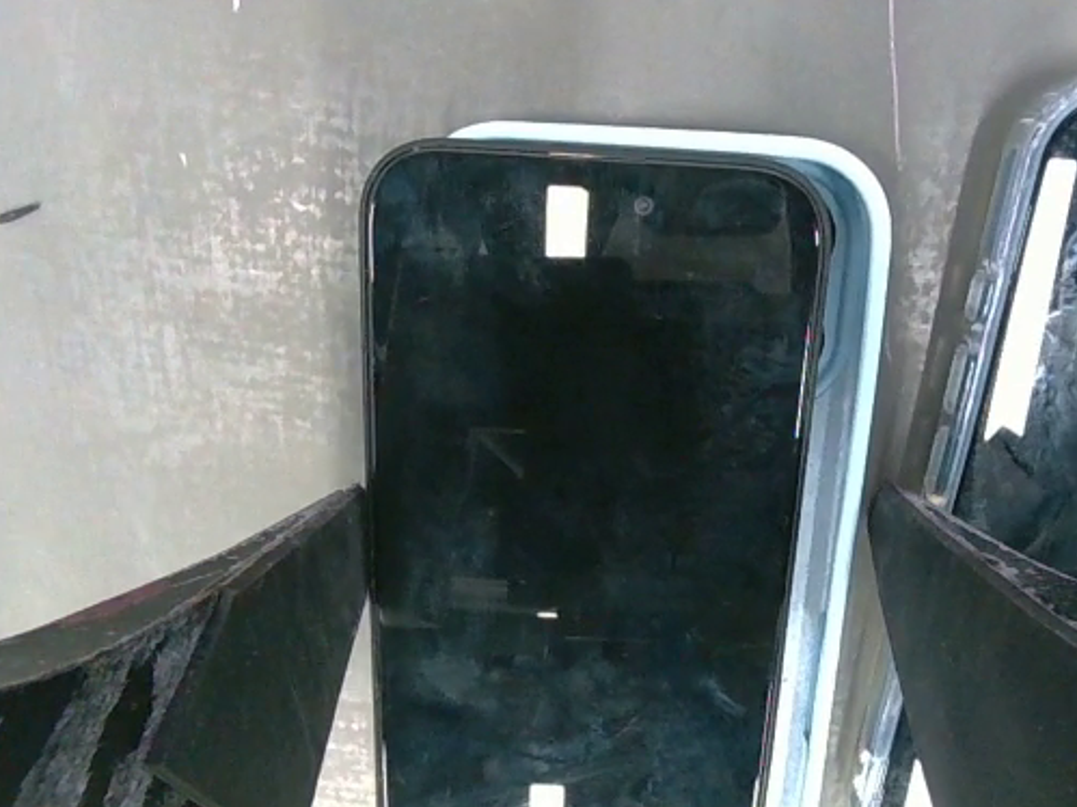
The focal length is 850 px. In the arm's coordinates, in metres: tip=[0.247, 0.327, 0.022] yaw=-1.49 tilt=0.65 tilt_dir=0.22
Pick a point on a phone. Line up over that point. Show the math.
Phone: at (594, 320)
Going straight down, the gripper lands at: (624, 508)
Gap right in the picture ≈ -0.003 m
Gap up in the picture ≈ 0.034 m
Picture right, in the arm's axes = (cos(yaw), sin(yaw)) = (cos(-1.49), sin(-1.49)) = (0.081, -0.997)
Picture up, in the arm's axes = (-sin(yaw), cos(yaw)) = (0.997, 0.081)
Move = gap right × picture right + gap up × picture up = -0.003 × (0.081, -0.997) + 0.034 × (0.997, 0.081) = (0.034, 0.006) m
Goal = tip + move = (0.247, 0.327) + (0.034, 0.006) = (0.281, 0.333) m
Length of the move = √(0.034² + 0.006²) = 0.035 m
Already lined up (within 0.02 m)? 0.035 ≥ 0.02, so no
